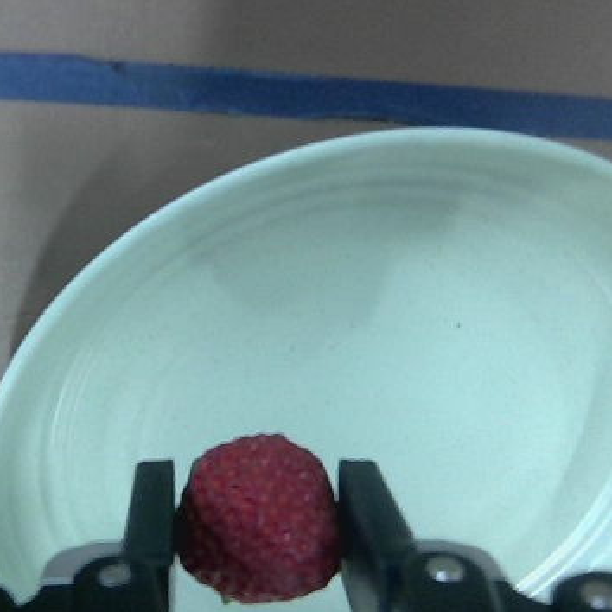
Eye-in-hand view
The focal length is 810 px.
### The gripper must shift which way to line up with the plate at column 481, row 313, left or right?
Right.

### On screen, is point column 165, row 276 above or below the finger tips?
Above.

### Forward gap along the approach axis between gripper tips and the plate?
~4.8 centimetres.

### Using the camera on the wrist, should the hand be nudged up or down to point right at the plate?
Up.

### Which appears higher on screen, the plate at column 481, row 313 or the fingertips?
The plate at column 481, row 313.

